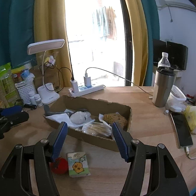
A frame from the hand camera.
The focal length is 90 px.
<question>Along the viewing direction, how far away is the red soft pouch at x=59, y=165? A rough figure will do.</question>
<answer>approx. 159 millimeters</answer>
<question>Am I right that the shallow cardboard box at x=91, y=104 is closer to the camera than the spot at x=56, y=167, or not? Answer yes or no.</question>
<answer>no</answer>
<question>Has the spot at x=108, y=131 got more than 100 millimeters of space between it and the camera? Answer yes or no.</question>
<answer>yes</answer>
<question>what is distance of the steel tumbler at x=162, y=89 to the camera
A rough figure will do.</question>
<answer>approx. 305 millimeters</answer>
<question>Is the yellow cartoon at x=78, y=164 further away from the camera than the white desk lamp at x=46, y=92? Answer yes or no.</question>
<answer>no</answer>
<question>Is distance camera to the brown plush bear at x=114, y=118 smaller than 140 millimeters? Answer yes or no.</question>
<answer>no</answer>
